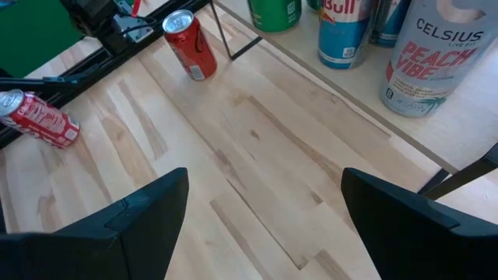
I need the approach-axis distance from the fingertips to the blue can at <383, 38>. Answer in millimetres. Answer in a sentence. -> The axial distance from the jaws to the blue can at <383, 38> is 196 mm.
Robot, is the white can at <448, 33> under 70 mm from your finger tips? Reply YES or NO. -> NO
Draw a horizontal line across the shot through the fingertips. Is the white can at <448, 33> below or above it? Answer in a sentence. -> In the shot, the white can at <448, 33> is above the fingertips.
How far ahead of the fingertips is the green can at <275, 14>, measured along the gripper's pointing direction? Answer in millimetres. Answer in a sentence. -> The forward distance from the fingertips along the approach axis to the green can at <275, 14> is 227 mm.
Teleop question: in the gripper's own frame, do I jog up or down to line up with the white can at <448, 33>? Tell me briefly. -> It's up.
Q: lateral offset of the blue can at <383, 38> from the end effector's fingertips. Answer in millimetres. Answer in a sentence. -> The lateral move that lines the hand up with the blue can at <383, 38> is 134 mm right.
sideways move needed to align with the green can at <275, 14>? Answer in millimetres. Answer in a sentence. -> In the left-right direction, the green can at <275, 14> is displaced from the claw by 20 mm right.
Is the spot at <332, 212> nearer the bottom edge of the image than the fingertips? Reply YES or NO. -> YES.
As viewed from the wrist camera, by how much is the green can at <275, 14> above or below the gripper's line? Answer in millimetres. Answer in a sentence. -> In the tool frame, the up-or-down offset from the tool line to the green can at <275, 14> is 88 mm up.
